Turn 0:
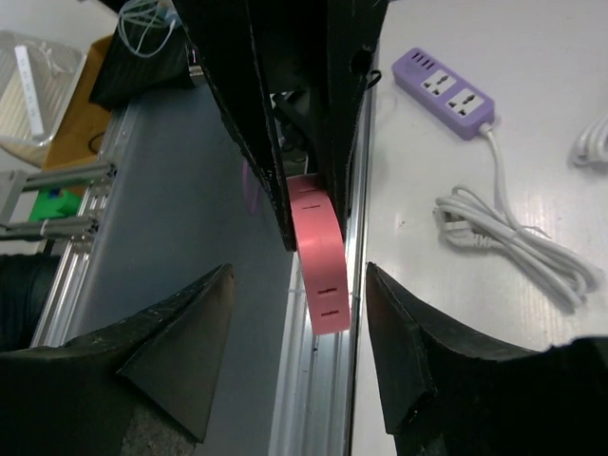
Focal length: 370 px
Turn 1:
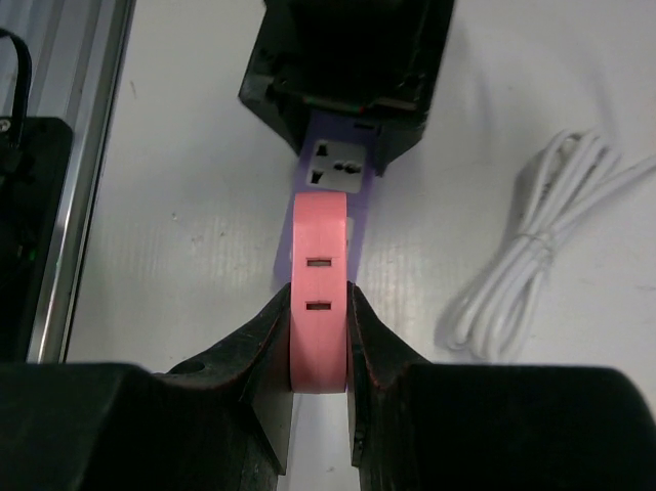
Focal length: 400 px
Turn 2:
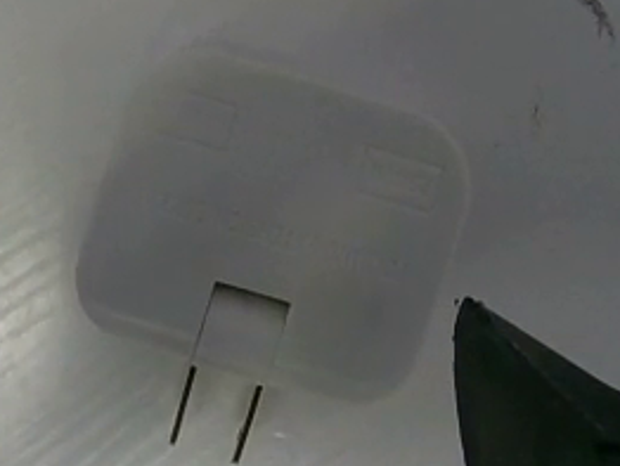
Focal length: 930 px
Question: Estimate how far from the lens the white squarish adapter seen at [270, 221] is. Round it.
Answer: about 0.18 m

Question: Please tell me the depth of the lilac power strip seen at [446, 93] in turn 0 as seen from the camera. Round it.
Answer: about 0.48 m

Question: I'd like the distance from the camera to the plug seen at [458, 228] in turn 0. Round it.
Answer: about 0.41 m

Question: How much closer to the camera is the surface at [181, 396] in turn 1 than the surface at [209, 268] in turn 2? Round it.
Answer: 0.14 m

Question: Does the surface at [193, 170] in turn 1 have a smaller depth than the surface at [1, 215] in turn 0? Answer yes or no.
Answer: yes

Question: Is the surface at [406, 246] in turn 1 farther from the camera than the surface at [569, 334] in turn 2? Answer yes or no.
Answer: yes

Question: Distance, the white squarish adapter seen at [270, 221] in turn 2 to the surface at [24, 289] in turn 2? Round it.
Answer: about 0.05 m

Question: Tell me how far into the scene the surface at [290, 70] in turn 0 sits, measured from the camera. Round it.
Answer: about 0.13 m

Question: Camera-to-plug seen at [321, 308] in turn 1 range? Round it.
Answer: about 0.12 m

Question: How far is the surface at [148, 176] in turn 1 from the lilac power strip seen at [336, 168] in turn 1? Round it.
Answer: about 0.14 m

